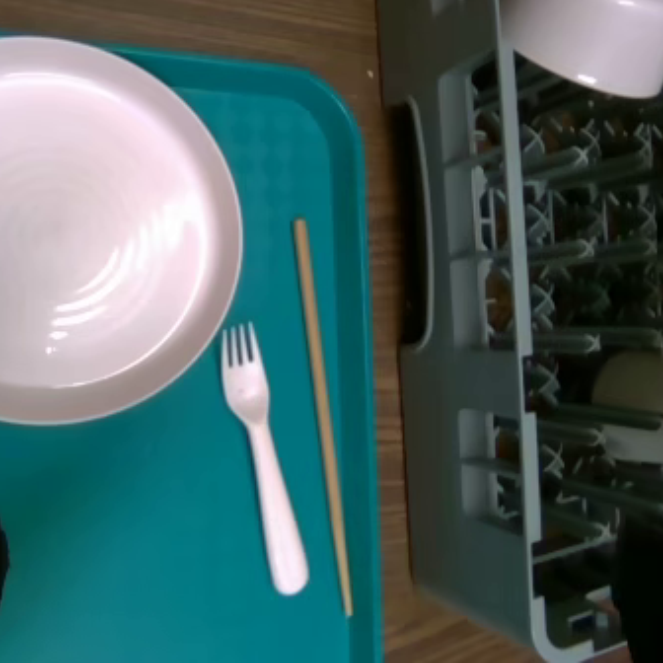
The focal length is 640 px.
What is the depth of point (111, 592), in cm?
33.5
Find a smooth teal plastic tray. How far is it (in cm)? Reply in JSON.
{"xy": [123, 492], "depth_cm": 33.7}
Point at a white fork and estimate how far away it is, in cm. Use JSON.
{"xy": [245, 387], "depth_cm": 35.9}
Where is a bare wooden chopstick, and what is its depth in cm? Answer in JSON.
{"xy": [298, 225], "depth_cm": 37.6}
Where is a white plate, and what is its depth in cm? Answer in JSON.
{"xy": [36, 202], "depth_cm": 32.0}
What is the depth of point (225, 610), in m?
0.359
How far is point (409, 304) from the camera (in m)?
0.414
